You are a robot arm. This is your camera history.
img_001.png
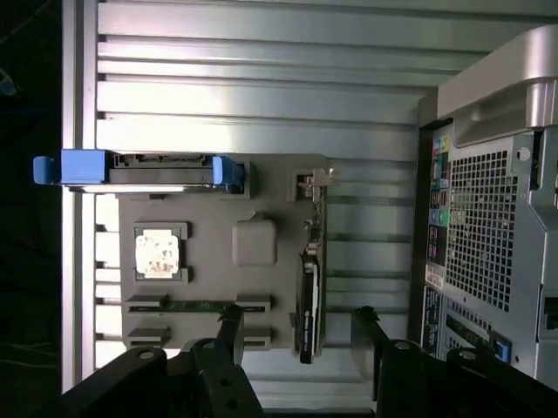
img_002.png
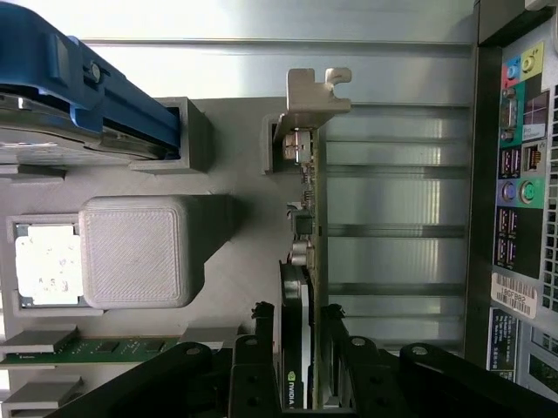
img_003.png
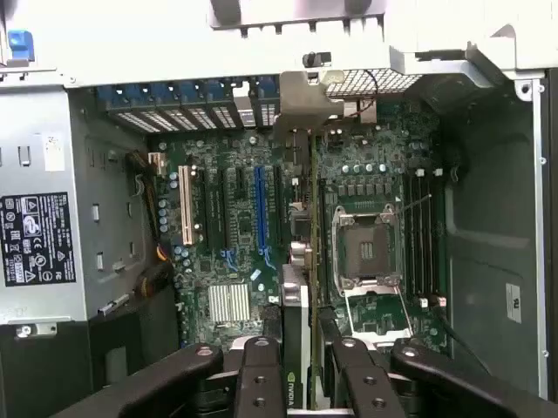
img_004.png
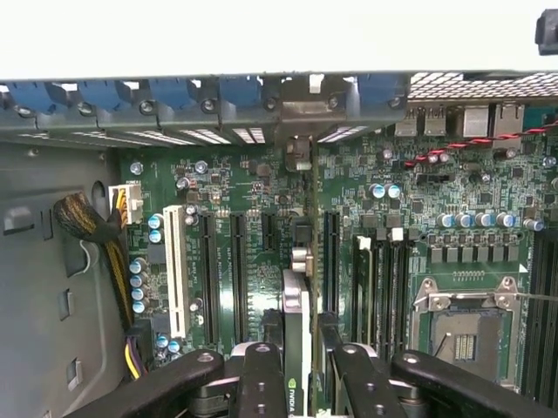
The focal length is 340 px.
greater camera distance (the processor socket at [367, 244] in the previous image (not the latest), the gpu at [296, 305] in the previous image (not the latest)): processor socket
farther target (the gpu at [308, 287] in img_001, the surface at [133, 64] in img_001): surface at [133, 64] in img_001
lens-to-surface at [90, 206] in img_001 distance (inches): 14.4
